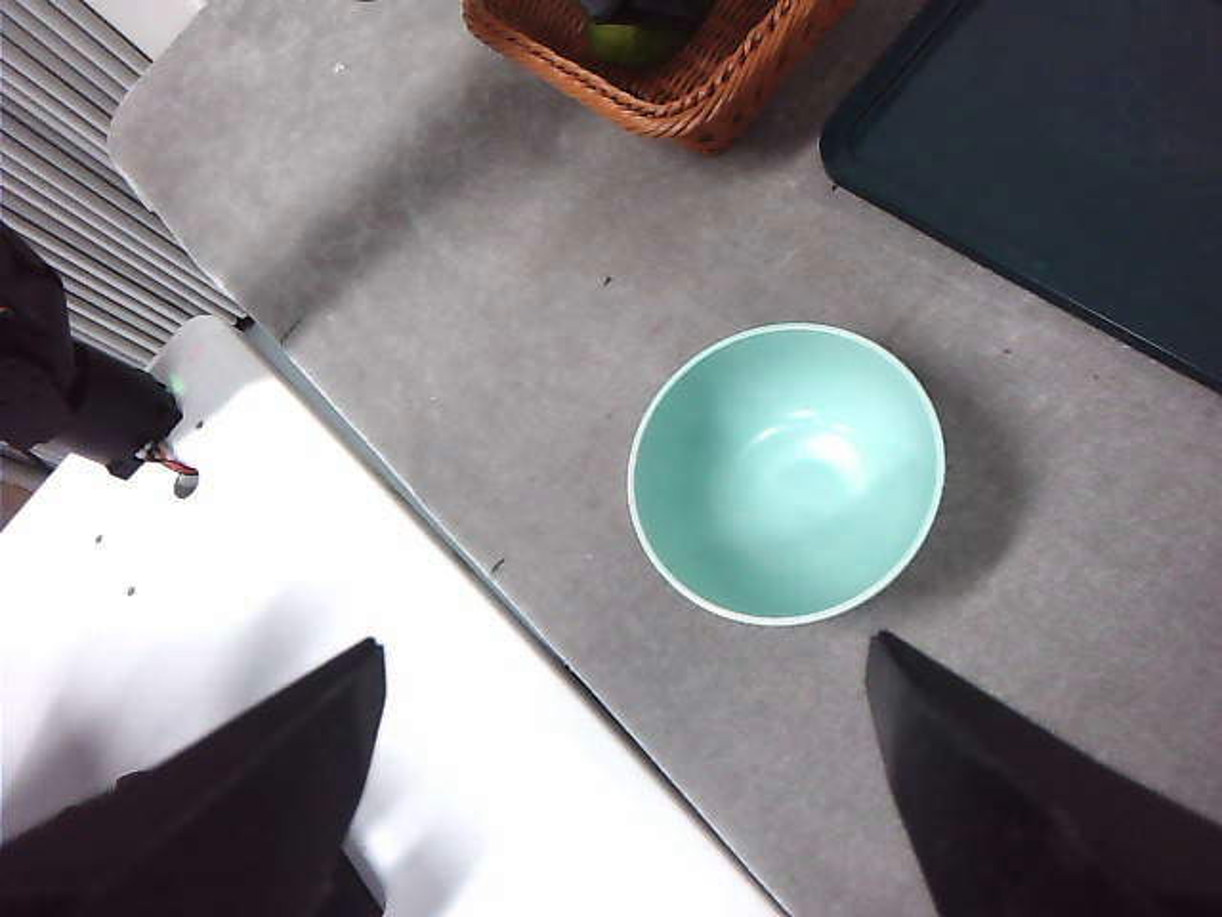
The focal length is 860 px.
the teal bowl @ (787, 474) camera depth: 37.4 cm.
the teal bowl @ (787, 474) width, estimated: 11.9 cm.
